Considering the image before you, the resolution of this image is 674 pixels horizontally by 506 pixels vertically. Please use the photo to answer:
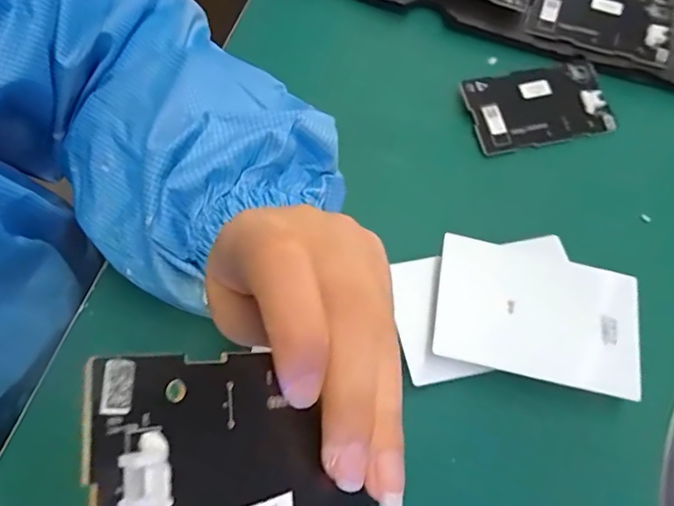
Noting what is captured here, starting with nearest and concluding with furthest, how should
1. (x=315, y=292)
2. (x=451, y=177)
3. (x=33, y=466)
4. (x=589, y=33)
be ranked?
(x=315, y=292) < (x=33, y=466) < (x=451, y=177) < (x=589, y=33)

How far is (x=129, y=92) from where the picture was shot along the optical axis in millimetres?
270

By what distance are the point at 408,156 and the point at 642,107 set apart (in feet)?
0.565

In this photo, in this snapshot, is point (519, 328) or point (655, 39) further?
point (655, 39)

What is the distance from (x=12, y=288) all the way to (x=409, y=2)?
1.102 feet

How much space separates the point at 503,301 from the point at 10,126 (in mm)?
308

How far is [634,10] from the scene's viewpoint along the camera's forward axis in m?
0.401

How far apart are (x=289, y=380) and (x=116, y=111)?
0.203m

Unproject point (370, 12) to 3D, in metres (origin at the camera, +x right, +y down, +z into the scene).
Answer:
(0.024, -0.183, 0.385)

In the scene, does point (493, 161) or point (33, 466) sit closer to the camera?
point (33, 466)

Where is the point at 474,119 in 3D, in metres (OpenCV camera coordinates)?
(0.092, -0.092, 0.358)

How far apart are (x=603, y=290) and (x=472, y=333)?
81 mm

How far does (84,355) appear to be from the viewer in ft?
0.910

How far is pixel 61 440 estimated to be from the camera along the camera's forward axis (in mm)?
260

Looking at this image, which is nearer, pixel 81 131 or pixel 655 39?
pixel 81 131

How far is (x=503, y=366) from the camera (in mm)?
280

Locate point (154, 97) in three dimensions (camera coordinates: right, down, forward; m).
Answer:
(-0.101, -0.086, 0.268)

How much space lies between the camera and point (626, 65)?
1.274 ft

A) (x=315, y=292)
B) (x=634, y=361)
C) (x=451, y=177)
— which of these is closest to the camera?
(x=315, y=292)

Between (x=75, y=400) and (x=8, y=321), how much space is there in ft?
0.183

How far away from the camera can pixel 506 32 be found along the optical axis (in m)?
0.388

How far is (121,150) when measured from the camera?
267 millimetres

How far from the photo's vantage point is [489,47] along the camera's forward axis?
1.268 ft
